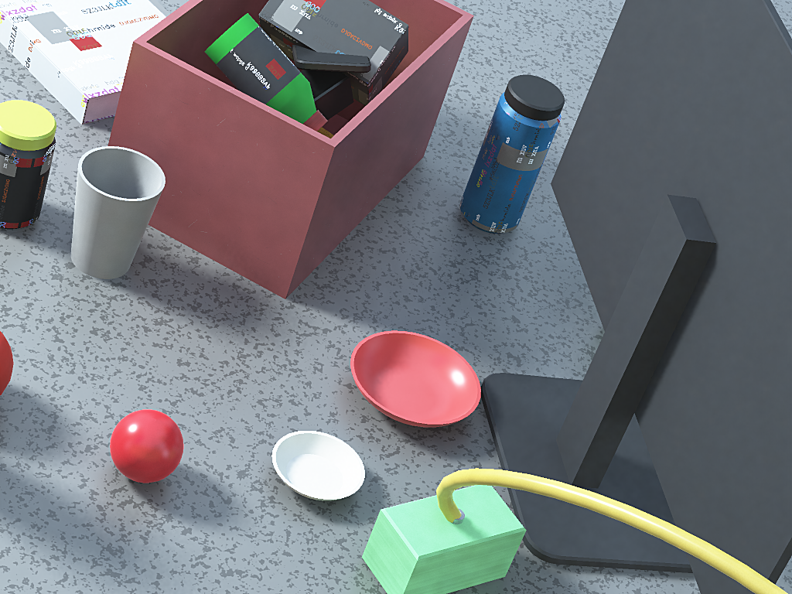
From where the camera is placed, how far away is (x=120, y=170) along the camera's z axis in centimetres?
178.9

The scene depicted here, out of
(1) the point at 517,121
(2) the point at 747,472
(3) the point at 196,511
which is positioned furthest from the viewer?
(1) the point at 517,121

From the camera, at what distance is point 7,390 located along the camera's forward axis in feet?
5.425

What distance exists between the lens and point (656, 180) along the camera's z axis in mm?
1703

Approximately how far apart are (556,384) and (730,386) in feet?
1.033

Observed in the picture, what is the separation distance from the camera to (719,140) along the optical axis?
1.600 m

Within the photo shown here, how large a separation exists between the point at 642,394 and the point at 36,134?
21.68 inches

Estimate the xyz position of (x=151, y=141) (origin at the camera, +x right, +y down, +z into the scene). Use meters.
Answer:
(-0.214, -0.136, 1.818)

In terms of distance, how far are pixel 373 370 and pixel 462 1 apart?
68.0 centimetres

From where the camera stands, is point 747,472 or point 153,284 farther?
point 153,284

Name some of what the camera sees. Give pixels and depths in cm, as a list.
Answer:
- monitor (673, 302): 161.9 cm
- bottle (264, 72): 180.4 cm

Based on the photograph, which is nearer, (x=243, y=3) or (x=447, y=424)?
(x=447, y=424)

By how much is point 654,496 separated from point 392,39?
1.572 feet

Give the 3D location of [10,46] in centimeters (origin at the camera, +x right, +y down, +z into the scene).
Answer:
(-37.3, -24.2, 200.8)

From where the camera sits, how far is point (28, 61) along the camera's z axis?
6.535ft

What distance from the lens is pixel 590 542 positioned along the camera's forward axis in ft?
5.557

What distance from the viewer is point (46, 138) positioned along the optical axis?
5.756 ft

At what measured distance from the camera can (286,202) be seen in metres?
1.787
